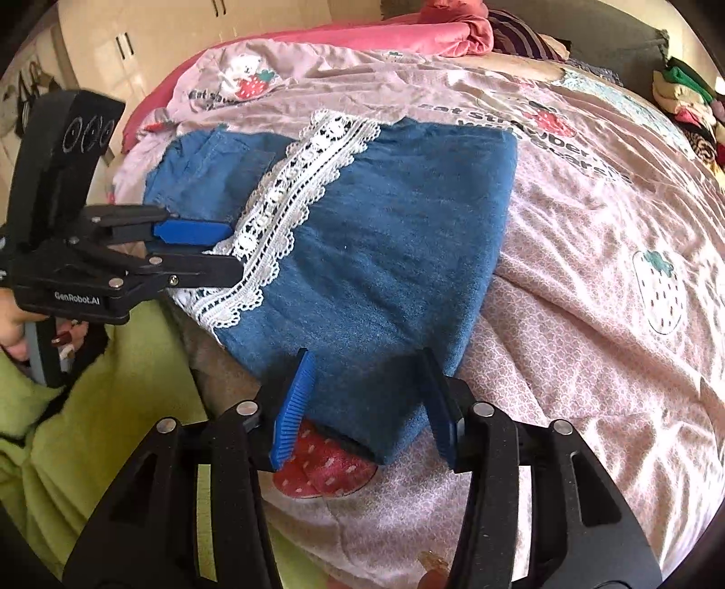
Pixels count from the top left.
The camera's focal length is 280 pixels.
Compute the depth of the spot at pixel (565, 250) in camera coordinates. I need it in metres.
0.131 m.
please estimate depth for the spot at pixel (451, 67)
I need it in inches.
16.6 in.
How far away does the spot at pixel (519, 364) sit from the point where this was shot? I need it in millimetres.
107 mm.
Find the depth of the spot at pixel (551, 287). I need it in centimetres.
11.5 cm.
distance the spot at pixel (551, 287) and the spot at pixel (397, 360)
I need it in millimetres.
85 mm.
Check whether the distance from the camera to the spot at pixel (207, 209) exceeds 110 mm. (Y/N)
Y.
